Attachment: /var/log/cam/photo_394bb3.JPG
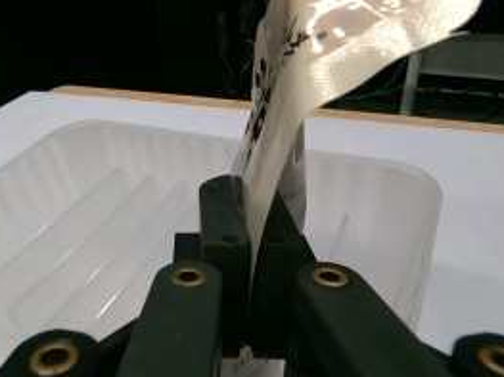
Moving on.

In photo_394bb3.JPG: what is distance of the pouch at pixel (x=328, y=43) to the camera ~2.9 inches
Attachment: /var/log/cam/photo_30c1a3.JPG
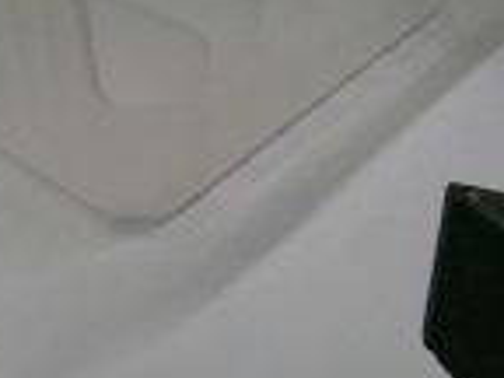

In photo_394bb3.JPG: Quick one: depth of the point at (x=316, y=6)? ~3.0 inches
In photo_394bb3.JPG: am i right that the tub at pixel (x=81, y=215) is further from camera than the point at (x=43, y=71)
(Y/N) N
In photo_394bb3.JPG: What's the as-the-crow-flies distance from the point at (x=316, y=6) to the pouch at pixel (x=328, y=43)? ~0.3 inches
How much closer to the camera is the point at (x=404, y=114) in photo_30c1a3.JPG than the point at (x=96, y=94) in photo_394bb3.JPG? 10.7 inches
